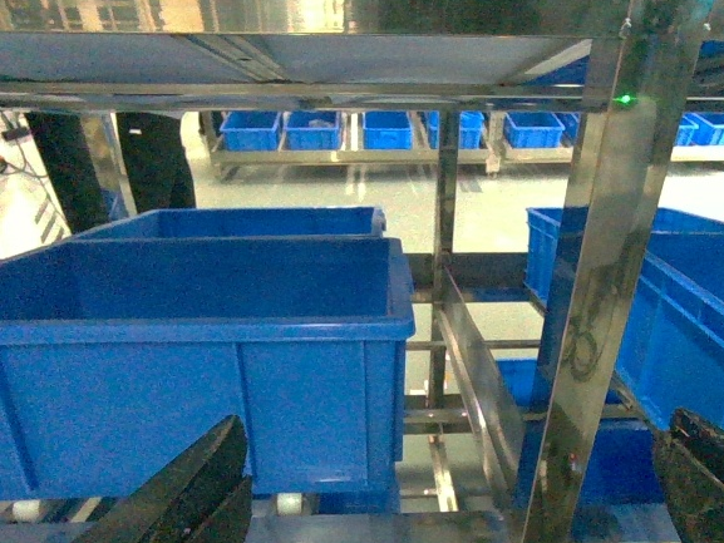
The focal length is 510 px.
Quick check: fingertips to the blue box at x=134, y=341, along the approach axis, how far? I need it in millimetres. 243
I need to line up with the blue box at x=134, y=341. How far sideways? I need it in millimetres. Count right as positive. -219
